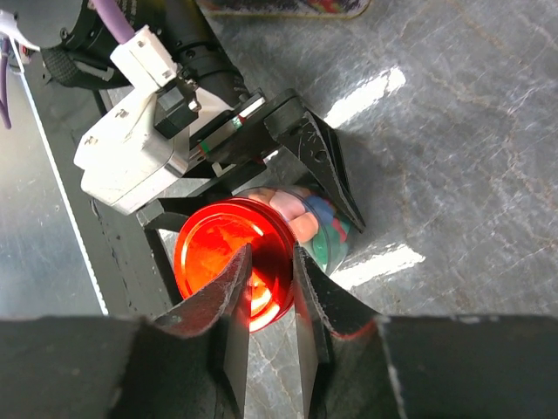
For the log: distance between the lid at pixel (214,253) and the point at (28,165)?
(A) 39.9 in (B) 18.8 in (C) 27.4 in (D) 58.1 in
B
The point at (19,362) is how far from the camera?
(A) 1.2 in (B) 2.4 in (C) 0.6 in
A
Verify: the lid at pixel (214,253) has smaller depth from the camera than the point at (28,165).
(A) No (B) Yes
B
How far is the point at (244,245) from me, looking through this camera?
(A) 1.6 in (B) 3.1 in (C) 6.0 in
C
